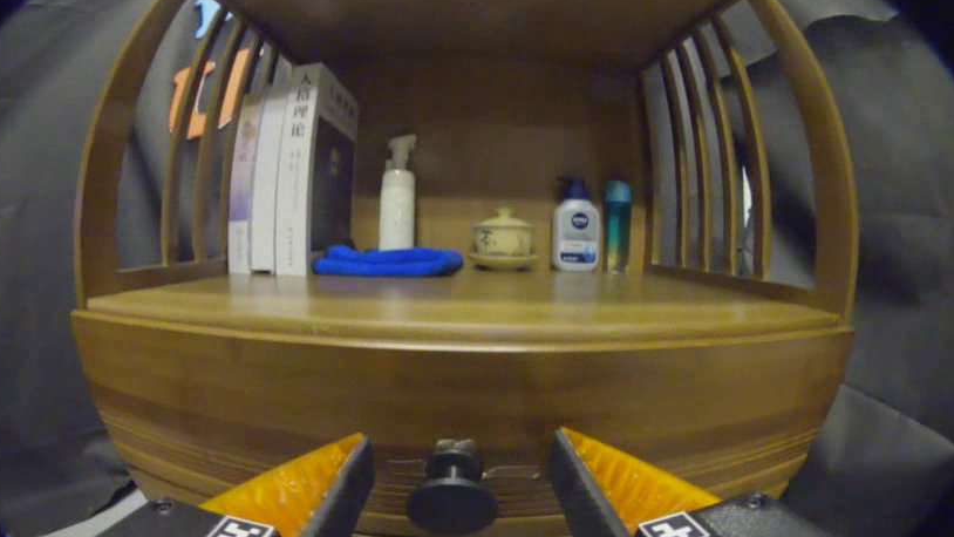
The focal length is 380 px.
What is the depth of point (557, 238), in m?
0.478
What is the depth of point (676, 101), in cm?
36.6
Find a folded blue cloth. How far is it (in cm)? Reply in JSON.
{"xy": [387, 262], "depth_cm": 37.3}
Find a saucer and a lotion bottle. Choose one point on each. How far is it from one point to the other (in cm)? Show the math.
Saucer: at (505, 264), depth ≈ 43.9 cm
Lotion bottle: at (576, 228), depth ≈ 46.8 cm
Offset in the image plane ≈ 11.2 cm
Depth offset = 46.8 - 43.9 = 2.9 cm
Total distance = √(offset in the image plane² + depth offset²) = √(11.2² + 2.9²) = 11.6 cm
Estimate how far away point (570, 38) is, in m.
0.380
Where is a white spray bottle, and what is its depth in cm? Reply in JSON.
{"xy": [397, 196], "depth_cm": 45.8}
